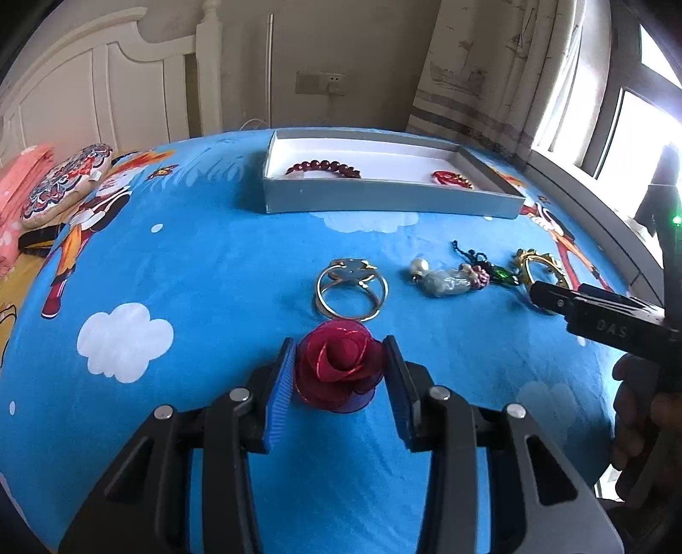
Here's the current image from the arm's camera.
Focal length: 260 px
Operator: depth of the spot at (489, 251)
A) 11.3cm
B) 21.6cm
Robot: B)
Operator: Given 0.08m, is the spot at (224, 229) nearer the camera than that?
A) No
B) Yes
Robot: A)
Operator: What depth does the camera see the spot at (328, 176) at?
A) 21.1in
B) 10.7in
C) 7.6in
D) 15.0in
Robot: B)
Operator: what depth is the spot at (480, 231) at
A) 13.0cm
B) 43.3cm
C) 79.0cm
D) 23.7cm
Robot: D)
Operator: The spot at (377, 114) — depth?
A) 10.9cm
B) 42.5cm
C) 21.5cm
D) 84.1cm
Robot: D)
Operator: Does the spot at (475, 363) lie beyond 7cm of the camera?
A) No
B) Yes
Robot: B)
